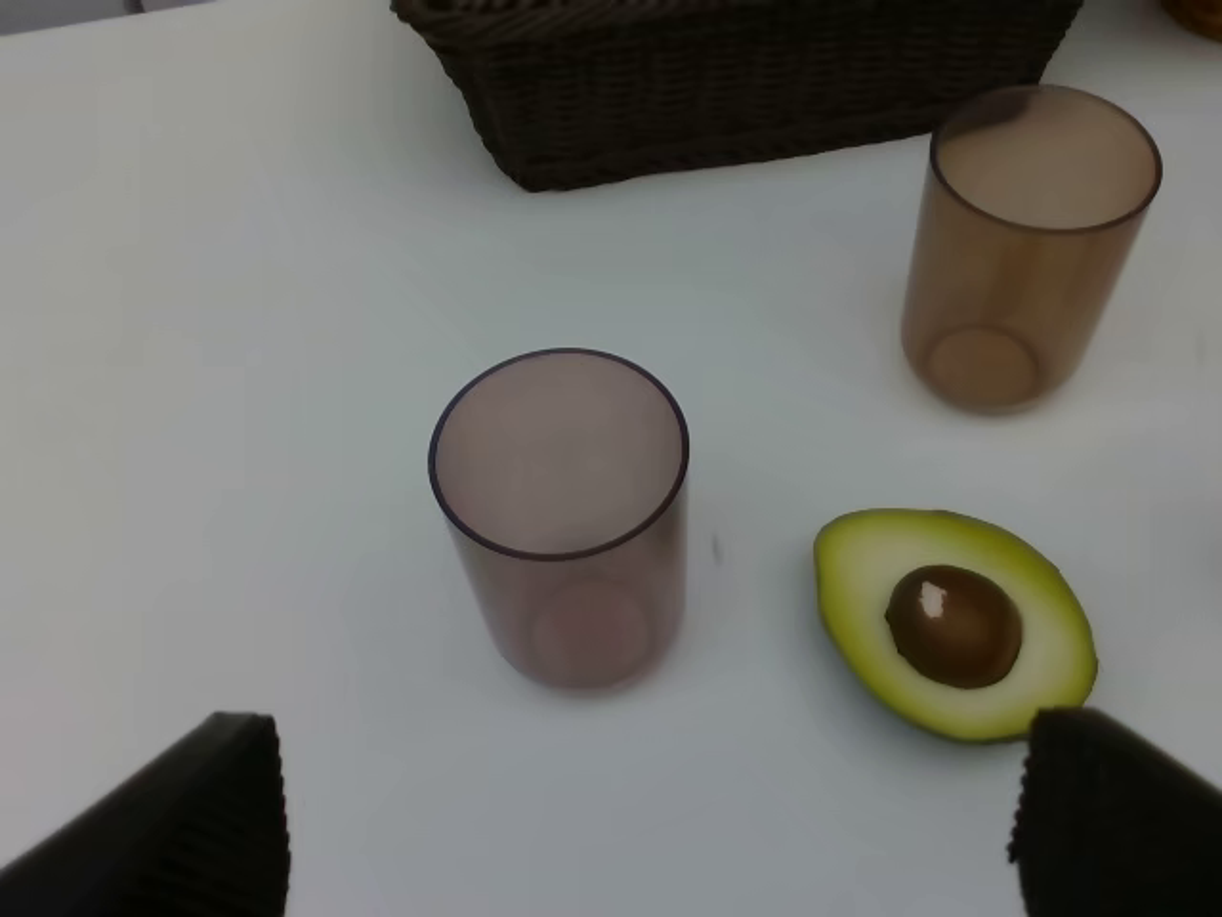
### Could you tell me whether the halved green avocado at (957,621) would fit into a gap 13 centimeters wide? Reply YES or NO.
YES

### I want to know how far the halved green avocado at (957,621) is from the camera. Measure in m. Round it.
The halved green avocado at (957,621) has a depth from the camera of 0.34 meters.

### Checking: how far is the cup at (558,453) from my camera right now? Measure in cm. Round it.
The depth of the cup at (558,453) is 37 centimeters.

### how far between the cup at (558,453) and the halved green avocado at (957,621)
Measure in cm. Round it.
The straight-line distance between the cup at (558,453) and the halved green avocado at (957,621) is 13 centimeters.

